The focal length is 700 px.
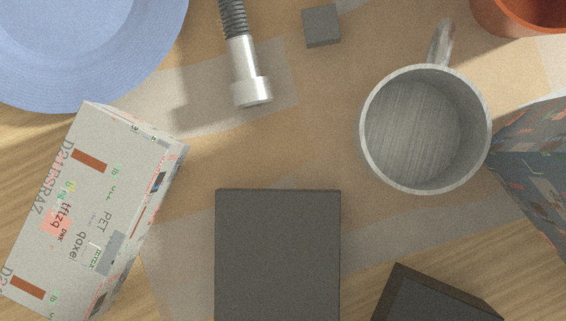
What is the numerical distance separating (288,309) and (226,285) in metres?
0.047

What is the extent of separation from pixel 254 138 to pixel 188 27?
0.317 feet

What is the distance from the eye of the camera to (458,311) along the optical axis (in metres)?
0.456

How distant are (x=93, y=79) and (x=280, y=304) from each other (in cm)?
21.2

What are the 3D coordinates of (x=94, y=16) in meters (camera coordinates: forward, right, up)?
(0.522, -0.140, 0.107)

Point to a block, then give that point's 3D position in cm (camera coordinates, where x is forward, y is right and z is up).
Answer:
(321, 25), at (49.3, 2.7, 9.4)

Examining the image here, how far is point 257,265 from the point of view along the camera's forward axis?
0.497 meters

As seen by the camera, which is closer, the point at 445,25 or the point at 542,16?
the point at 445,25

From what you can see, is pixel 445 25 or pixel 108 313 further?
pixel 108 313

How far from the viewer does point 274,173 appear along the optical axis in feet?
1.710

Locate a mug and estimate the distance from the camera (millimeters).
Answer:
(424, 124), 511 millimeters

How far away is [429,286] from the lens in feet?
1.501

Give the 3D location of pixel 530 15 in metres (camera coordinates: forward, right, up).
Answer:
(0.506, 0.179, 0.104)

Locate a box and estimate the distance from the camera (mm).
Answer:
(91, 215), 456 mm

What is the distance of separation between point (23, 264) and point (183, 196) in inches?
4.86

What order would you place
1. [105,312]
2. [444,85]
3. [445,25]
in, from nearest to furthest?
[445,25]
[444,85]
[105,312]

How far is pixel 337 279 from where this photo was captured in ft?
1.622

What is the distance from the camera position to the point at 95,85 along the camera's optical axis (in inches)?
20.26

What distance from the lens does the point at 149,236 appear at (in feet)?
1.728

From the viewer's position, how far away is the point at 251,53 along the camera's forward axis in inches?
19.64
